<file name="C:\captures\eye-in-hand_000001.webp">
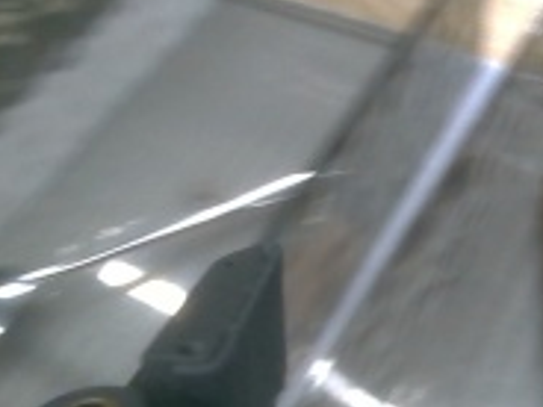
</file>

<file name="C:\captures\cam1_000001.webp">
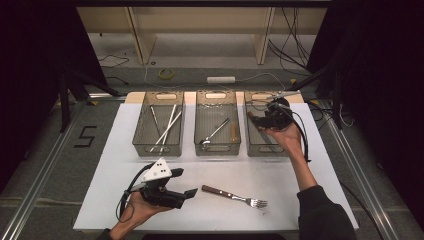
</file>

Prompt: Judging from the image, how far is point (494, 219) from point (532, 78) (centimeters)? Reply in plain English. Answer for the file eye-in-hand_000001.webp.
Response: The distance from point (494, 219) to point (532, 78) is 5.6 centimetres.

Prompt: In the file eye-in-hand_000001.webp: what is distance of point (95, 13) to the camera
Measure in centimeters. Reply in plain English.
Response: The range from the camera to point (95, 13) is 35.9 centimetres.

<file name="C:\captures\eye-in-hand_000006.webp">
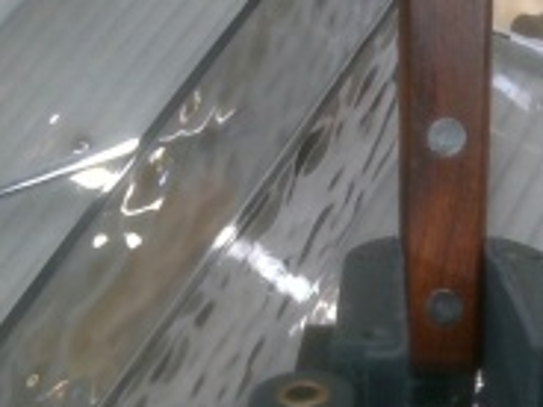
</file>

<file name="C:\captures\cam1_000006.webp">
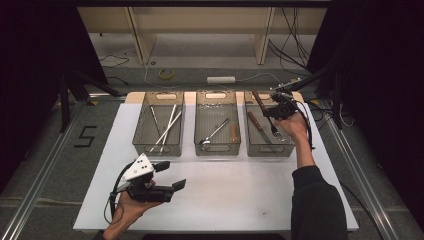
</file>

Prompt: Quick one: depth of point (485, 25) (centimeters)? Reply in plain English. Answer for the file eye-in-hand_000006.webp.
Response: The depth of point (485, 25) is 8.2 centimetres.

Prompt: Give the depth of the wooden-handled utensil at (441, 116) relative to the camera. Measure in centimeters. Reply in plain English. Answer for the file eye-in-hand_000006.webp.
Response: The range from the camera to the wooden-handled utensil at (441, 116) is 8.2 centimetres.

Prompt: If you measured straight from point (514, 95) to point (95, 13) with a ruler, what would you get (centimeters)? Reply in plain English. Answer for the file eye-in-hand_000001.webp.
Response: The 3D distance between point (514, 95) and point (95, 13) comes to 23.6 centimetres.

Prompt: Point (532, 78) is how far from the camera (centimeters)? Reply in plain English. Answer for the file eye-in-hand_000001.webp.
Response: Point (532, 78) sits 22.0 centimetres from the camera.

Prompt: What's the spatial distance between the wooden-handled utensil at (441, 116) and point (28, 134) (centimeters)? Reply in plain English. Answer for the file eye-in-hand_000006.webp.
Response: Point (28, 134) lies at a distance from the wooden-handled utensil at (441, 116) of about 23.0 centimetres.

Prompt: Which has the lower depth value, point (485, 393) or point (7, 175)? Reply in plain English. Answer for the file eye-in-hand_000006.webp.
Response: Looking at point (485, 393) and point (7, 175), what sits nearer the lens is point (485, 393).

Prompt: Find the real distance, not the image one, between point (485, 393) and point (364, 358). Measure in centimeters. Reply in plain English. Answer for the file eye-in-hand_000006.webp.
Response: distance from point (485, 393) to point (364, 358) is roughly 2.6 centimetres

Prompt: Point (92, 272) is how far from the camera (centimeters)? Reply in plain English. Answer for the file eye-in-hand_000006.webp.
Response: Measured from the camera, point (92, 272) is 17.5 centimetres away.

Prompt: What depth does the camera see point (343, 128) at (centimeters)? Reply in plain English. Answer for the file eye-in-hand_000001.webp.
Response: The distance between the camera and point (343, 128) comes out to 19.0 centimetres.

